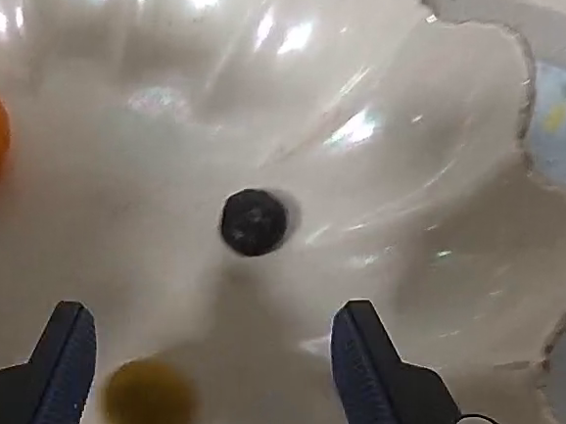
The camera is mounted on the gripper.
- If you number the objects in this photo along a horizontal line so that the small yellow fruit located at (x=149, y=404) gets a larger number than the blueberry, do you start counting from the right or left?
- Right
- Which direction, right or left, would a camera pan that heads away from the white scalloped shell-shaped bowl located at (x=450, y=106)?
- Left
- If this image loads line by line from the top down, which of the small yellow fruit located at (x=149, y=404) or the blueberry appears on screen first?
- The blueberry
- If I stand where the camera is, which way do I move my hand to go from the blueberry to the small yellow fruit located at (x=149, y=404), right or left?
- Left
- Hit the white scalloped shell-shaped bowl located at (x=450, y=106) from its left side, as seen in the image: would it move toward the picture's middle?
- No
